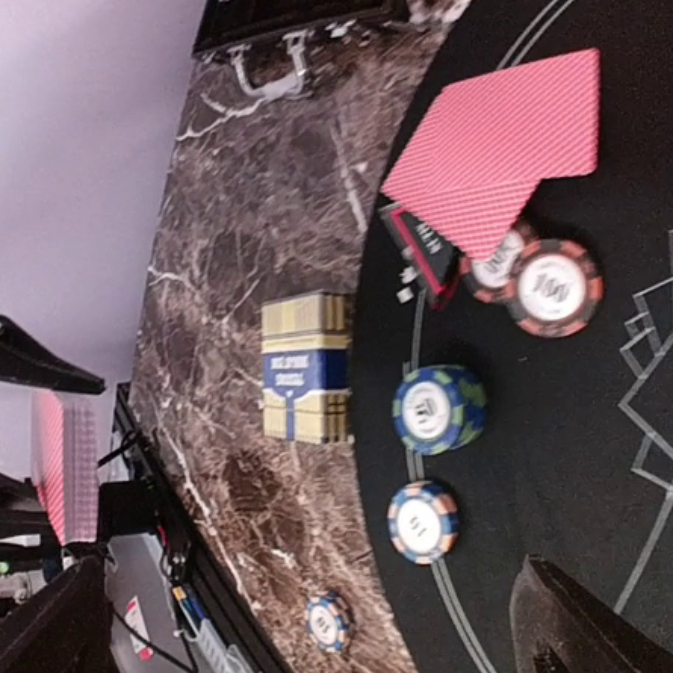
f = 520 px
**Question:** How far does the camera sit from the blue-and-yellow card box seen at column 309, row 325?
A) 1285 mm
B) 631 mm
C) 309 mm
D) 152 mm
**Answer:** C)

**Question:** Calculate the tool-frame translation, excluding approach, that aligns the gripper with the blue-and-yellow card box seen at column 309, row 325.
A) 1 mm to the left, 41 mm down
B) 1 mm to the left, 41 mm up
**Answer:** A)

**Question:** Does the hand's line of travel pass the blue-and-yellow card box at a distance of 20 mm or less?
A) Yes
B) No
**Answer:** B)

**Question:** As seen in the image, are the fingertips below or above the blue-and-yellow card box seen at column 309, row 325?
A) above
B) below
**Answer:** B)

